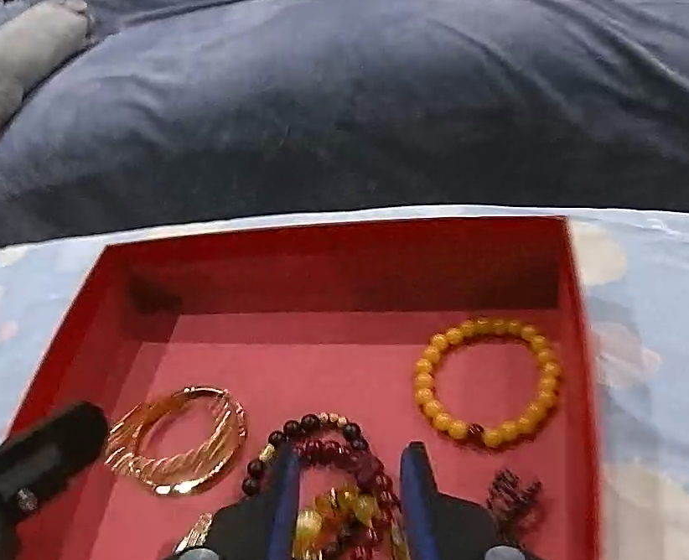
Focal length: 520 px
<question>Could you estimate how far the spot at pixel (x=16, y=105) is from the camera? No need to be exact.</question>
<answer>roughly 88 centimetres</answer>
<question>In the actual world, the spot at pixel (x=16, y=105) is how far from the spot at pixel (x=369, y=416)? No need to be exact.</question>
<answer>roughly 105 centimetres</answer>
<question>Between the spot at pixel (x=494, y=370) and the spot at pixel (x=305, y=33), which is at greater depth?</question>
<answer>the spot at pixel (x=305, y=33)</answer>
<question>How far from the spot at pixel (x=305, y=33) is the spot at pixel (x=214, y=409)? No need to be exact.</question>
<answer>roughly 63 centimetres</answer>
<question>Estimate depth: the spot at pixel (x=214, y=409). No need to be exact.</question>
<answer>roughly 24 centimetres</answer>
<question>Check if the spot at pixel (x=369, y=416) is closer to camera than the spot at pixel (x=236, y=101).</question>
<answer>yes</answer>
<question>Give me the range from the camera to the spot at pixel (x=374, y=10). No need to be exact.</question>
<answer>roughly 69 centimetres</answer>
